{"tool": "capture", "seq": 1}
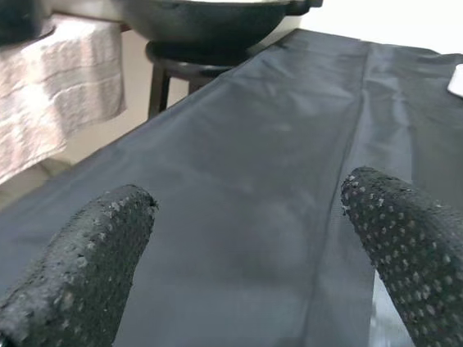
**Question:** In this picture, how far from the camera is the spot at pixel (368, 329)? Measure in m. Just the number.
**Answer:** 0.16

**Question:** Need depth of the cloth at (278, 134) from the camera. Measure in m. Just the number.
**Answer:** 0.32

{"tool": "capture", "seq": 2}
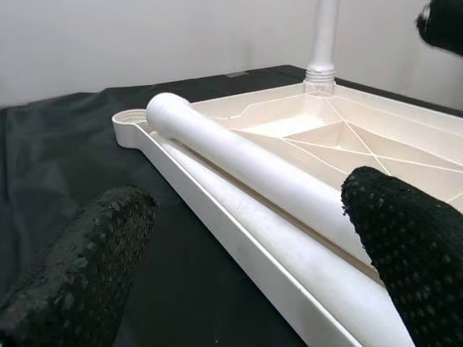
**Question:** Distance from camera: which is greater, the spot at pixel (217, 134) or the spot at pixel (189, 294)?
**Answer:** spot at pixel (217, 134)

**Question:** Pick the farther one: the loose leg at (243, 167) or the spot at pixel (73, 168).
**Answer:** spot at pixel (73, 168)

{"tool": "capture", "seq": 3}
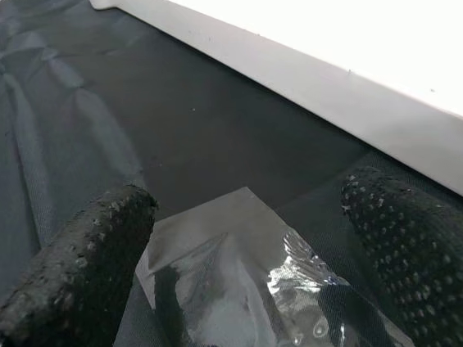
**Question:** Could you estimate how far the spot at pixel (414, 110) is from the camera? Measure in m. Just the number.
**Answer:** 0.12

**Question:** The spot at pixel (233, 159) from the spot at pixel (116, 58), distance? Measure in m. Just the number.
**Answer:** 0.17

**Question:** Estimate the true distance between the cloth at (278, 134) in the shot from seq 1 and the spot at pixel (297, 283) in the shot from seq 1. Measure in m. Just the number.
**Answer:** 0.17

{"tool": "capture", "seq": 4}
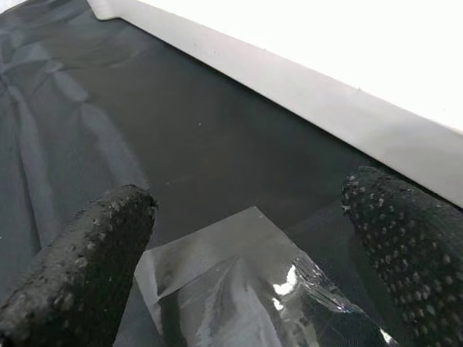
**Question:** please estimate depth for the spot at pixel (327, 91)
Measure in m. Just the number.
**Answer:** 0.15

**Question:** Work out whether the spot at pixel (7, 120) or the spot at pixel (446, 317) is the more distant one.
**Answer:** spot at pixel (7, 120)

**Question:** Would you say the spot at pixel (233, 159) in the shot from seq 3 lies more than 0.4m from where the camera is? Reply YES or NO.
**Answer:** NO

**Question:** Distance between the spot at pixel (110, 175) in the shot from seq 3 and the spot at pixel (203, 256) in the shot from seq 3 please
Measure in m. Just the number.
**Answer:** 0.08

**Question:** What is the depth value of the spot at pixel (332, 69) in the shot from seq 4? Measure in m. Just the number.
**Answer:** 0.15

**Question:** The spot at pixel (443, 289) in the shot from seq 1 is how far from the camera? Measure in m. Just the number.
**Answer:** 0.06

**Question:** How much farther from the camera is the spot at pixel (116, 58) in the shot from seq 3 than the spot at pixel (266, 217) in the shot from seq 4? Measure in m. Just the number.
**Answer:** 0.13

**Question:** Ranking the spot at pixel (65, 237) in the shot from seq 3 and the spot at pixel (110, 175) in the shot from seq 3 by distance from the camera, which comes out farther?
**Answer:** spot at pixel (110, 175) in the shot from seq 3

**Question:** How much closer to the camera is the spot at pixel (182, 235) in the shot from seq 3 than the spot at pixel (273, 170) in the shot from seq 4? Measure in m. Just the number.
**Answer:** 0.02

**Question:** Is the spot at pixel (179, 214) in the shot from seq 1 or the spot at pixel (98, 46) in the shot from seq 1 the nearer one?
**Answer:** spot at pixel (179, 214) in the shot from seq 1

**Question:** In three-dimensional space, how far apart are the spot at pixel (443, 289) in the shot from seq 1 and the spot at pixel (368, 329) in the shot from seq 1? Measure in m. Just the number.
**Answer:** 0.11

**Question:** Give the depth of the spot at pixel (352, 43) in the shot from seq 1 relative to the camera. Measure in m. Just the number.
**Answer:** 0.66

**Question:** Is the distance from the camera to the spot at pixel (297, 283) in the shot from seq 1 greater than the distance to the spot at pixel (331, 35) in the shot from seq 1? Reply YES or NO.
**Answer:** NO

